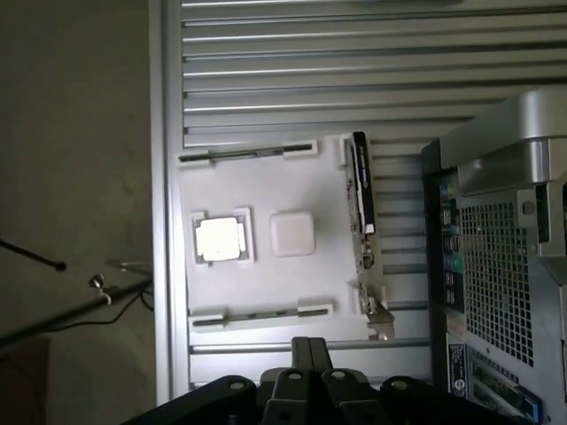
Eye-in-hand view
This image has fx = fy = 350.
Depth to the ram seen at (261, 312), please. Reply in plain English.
Seen from the camera, the ram seen at (261, 312) lies at a depth of 0.367 m.
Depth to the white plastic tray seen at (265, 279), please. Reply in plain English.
Seen from the camera, the white plastic tray seen at (265, 279) lies at a depth of 0.368 m.
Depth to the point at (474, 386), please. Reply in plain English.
Seen from the camera, the point at (474, 386) lies at a depth of 0.340 m.
